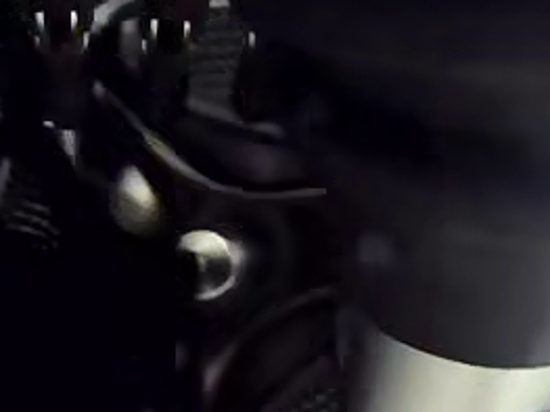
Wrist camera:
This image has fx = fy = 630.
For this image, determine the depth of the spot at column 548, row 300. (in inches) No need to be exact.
Around 4in.
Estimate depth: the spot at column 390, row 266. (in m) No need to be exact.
0.10m.
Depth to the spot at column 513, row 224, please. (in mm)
Close to 84mm.
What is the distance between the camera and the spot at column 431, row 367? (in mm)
About 111mm.
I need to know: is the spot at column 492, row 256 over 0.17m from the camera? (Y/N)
N
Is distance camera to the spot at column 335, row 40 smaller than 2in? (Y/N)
N
